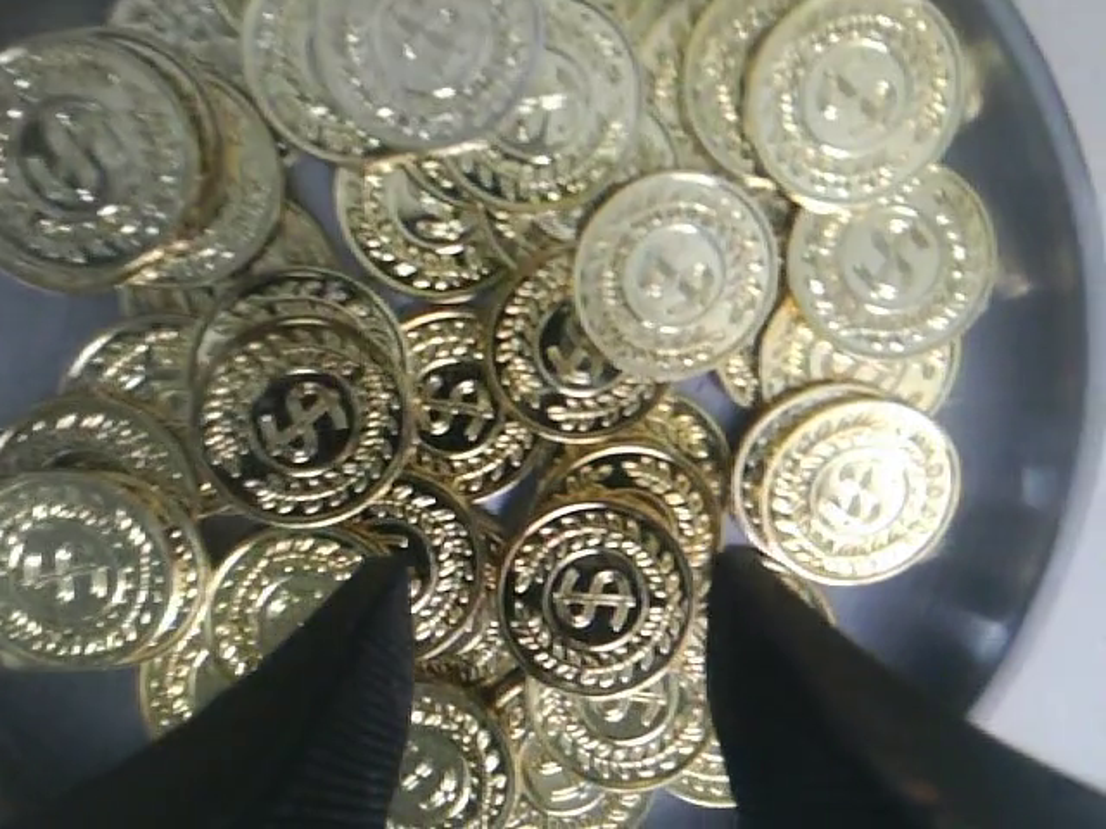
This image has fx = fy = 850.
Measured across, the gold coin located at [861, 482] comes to 3.4 cm.
